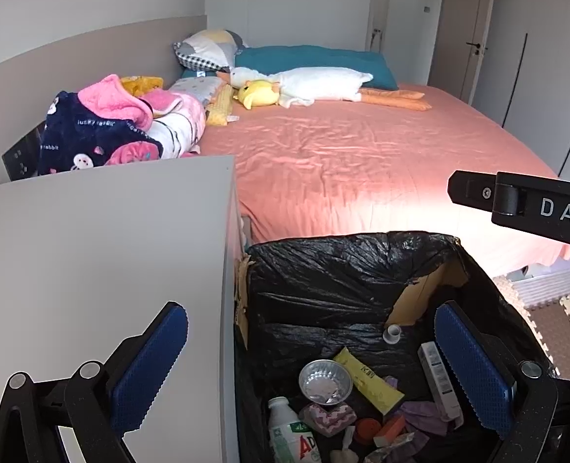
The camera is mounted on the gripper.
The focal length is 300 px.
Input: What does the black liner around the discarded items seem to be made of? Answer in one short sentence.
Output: It seems to be made of thin plastic.
Input: If I'm looking through this camera, how far away is the white box at x=440, y=379? Measure in metres.
Output: Approx. 0.397 m
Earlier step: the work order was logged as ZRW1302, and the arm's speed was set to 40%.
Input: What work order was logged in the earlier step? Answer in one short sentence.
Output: The work order logged was ZRW1302.
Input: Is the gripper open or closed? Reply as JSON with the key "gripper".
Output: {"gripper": "open"}
Input: Depth check: is the white bedside cabinet at x=81, y=268 in front of the bed at x=360, y=151 from the camera's point of view? Yes or no?
Output: Yes
Input: Assess if the trash bin at x=360, y=268 is at a larger distance from the camera than the small white cap at x=392, y=333. Yes or no?
Output: No
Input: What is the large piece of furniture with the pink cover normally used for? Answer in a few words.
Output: Sleeping or resting
Input: distance camera the spot at x=97, y=314
Measure in metres.
Output: Approx. 0.208 m
